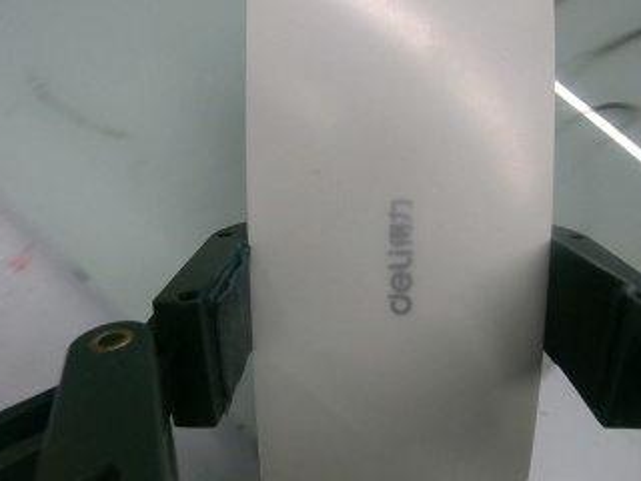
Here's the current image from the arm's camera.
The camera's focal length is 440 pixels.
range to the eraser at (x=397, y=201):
0.09 meters.
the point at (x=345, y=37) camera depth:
0.09 meters.
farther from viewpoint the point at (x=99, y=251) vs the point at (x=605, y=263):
The point at (x=99, y=251).
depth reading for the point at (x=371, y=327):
0.09 meters.
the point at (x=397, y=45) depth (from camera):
0.09 meters.
